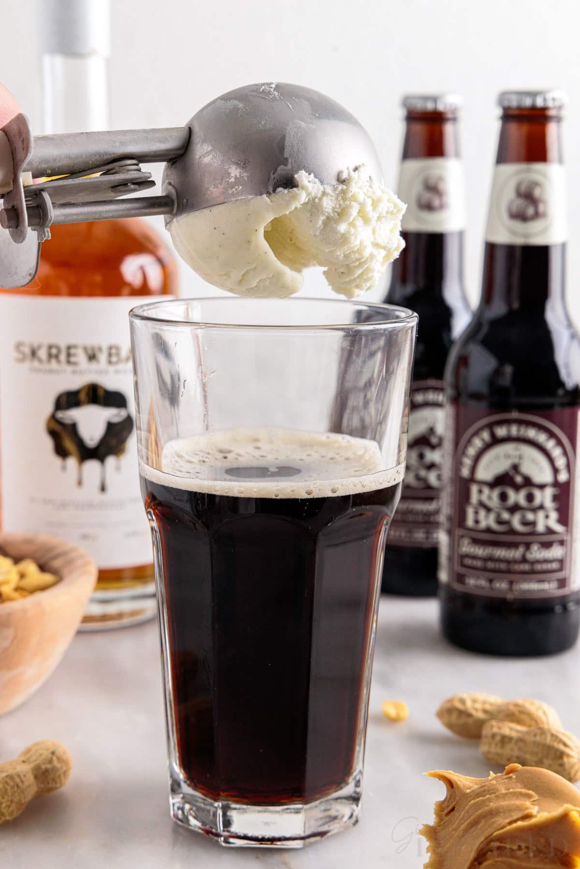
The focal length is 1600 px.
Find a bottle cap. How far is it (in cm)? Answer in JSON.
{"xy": [532, 99], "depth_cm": 63.4}
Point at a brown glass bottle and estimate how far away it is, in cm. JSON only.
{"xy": [437, 323], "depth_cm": 71.6}
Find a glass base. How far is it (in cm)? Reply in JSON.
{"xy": [268, 817], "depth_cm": 50.4}
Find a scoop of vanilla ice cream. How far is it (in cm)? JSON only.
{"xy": [296, 236], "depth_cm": 49.6}
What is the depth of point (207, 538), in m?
0.498
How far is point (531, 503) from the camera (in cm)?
64.3
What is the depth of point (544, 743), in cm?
55.3
